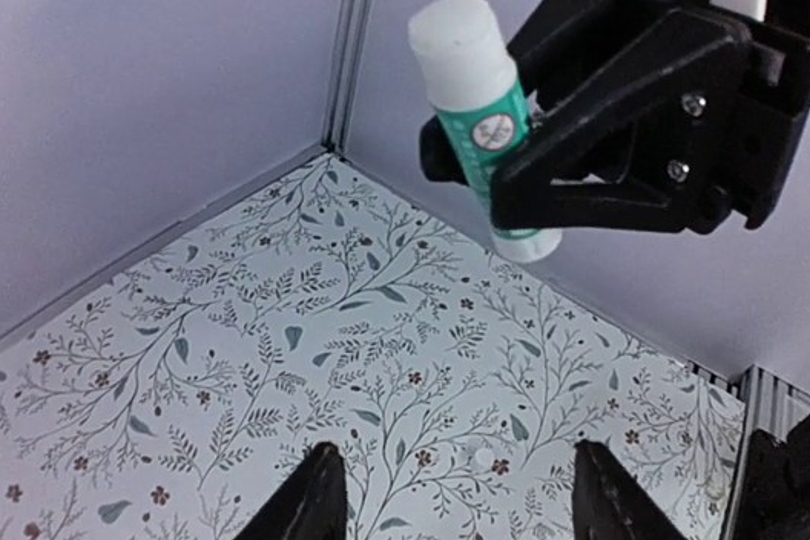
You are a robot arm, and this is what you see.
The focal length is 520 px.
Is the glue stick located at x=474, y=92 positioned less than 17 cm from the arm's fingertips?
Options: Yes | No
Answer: Yes
